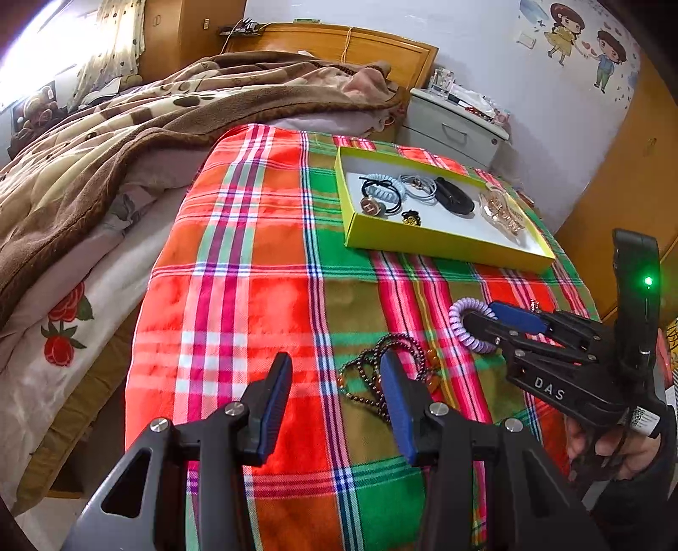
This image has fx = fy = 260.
the plaid cloth located at (254, 276) distance from lens	7.0 inches
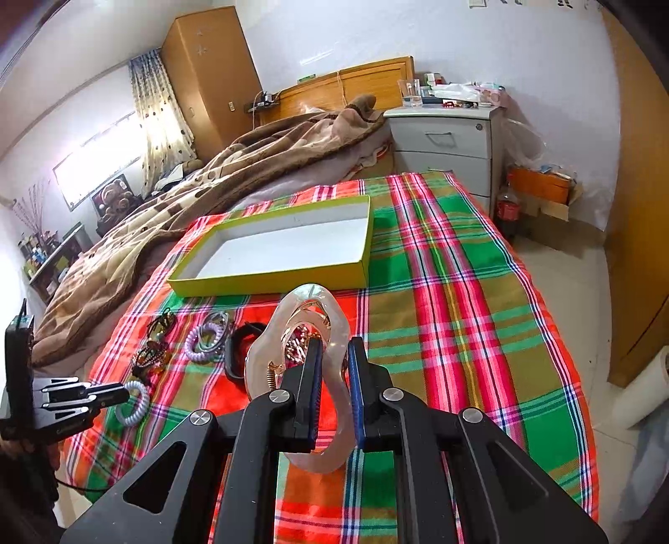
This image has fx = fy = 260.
point (402, 177) distance from lens	17.4 inches
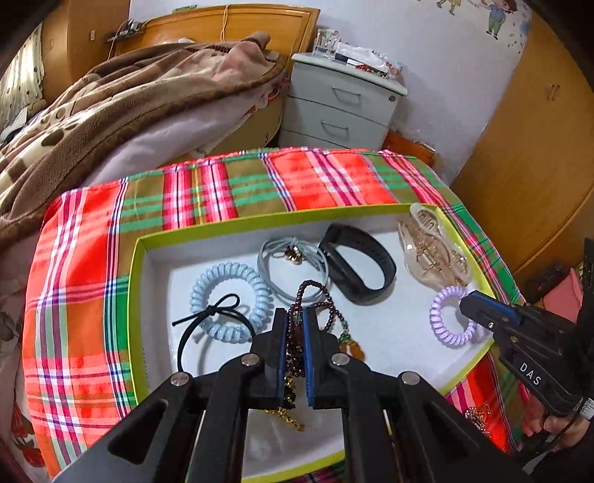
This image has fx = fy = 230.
the green-rimmed box located at (139, 297) distance from lens	4.4 inches
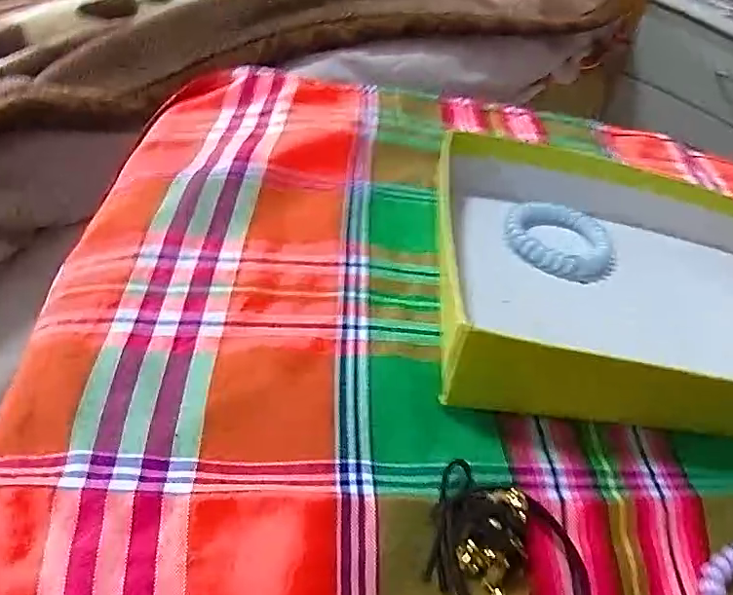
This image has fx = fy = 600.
point (55, 75) distance from lens	16.5 inches
